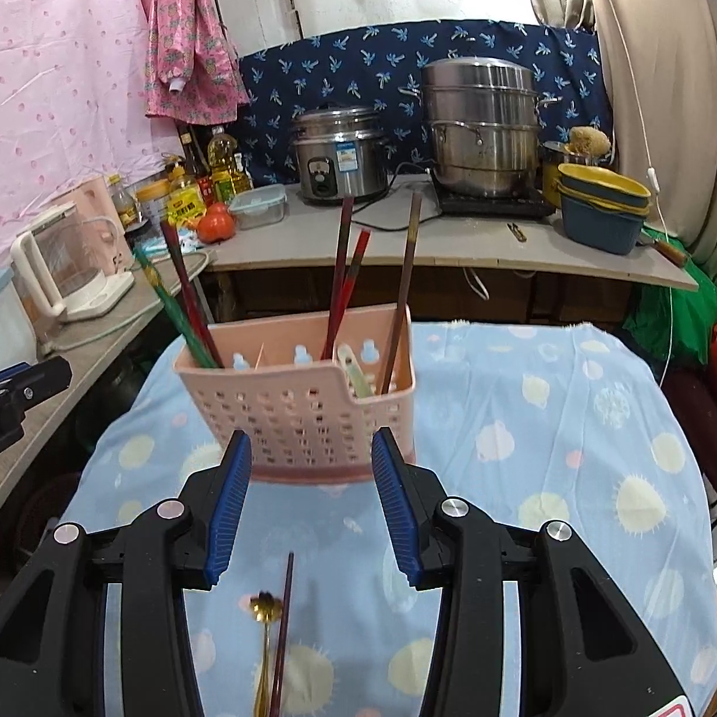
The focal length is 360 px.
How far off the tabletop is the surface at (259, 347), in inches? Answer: 4.3 inches.
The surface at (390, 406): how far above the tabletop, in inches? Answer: 3.6 inches.
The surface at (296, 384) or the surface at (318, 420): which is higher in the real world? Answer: The surface at (296, 384).
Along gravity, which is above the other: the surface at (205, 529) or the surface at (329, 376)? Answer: The surface at (205, 529).
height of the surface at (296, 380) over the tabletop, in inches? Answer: 5.1 inches.
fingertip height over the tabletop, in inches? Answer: 7.6 inches.
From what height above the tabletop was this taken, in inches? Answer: 11.9 inches.
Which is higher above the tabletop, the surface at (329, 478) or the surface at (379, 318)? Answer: The surface at (379, 318).
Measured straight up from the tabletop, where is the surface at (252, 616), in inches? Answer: 0.0 inches.
